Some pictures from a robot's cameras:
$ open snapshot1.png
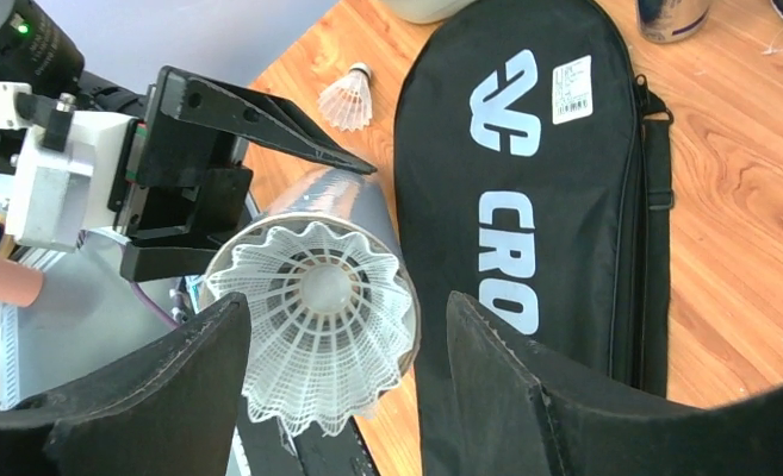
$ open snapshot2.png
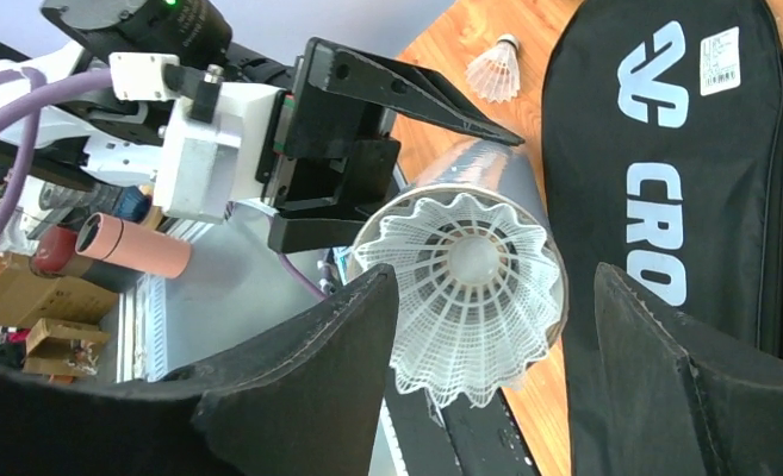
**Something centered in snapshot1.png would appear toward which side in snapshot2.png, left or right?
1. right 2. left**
1.

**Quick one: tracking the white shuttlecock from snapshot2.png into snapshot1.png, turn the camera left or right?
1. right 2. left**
2.

